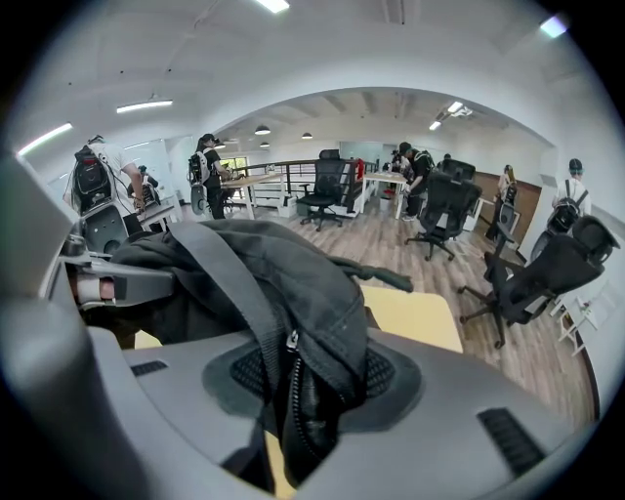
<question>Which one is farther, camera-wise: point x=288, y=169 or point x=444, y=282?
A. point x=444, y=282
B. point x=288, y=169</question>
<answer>B</answer>
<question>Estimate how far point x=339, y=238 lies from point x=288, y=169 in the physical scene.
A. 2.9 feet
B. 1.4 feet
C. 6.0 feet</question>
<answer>C</answer>
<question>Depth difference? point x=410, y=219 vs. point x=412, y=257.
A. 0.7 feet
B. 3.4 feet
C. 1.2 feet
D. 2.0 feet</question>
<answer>B</answer>
